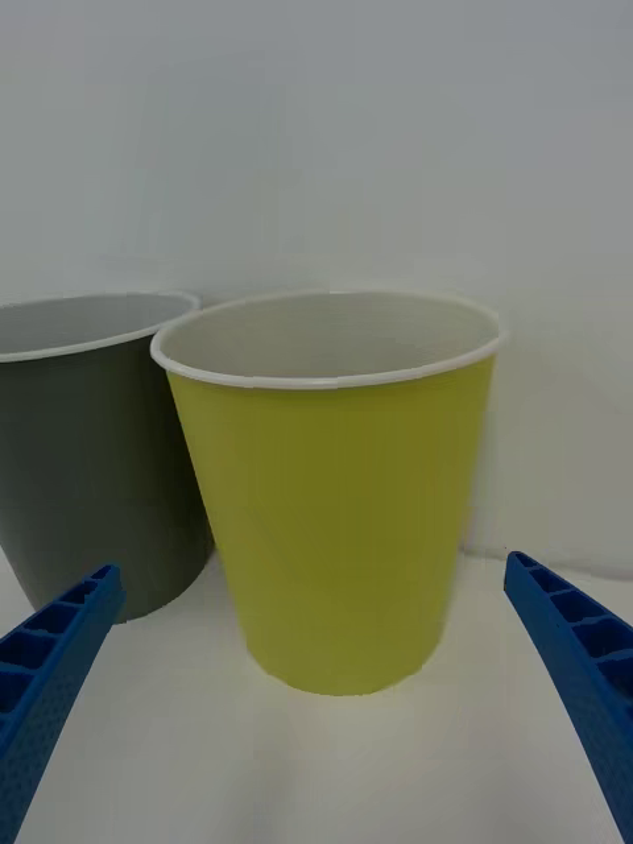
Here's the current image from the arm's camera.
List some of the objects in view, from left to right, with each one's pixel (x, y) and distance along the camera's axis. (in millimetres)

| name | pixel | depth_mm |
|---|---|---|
| dark gray paper cup | [96, 470] | 343 |
| yellow-green paper cup | [332, 438] | 238 |

